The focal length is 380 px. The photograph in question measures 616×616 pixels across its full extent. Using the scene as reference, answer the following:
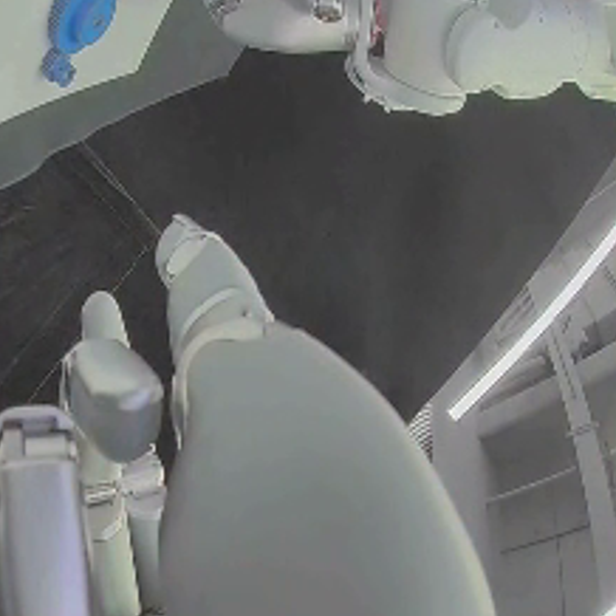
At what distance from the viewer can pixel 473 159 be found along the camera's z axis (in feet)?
3.714

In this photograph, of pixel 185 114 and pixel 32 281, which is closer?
pixel 32 281

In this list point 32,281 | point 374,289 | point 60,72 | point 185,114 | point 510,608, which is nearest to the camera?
point 60,72

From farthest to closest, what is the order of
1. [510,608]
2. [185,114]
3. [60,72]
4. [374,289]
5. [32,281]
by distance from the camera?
[510,608]
[374,289]
[185,114]
[32,281]
[60,72]

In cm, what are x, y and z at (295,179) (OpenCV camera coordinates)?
(-2.9, -29.9, 111.1)

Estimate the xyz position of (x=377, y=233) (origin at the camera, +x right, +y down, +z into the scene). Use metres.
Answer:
(0.216, -0.186, 1.199)

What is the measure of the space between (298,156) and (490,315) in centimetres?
80.8

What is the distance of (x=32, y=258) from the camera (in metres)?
0.792

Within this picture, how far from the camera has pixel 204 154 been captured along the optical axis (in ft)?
3.442

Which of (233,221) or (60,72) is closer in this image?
(60,72)

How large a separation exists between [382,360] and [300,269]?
1.361 feet

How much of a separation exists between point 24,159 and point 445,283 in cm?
123.0

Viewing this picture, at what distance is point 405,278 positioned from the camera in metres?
1.270

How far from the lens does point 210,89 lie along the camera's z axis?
0.968 m

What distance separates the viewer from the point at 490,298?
1327 millimetres

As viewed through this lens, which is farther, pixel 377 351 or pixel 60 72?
pixel 377 351

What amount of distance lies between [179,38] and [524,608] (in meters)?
3.028

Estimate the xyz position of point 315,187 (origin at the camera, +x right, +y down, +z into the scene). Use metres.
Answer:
(0.027, -0.281, 1.127)

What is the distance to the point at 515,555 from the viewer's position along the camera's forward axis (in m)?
2.414

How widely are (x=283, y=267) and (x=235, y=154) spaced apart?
1.040 feet

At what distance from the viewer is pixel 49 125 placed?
32.0 cm

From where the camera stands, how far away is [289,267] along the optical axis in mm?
1215

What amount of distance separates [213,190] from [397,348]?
75.8 cm
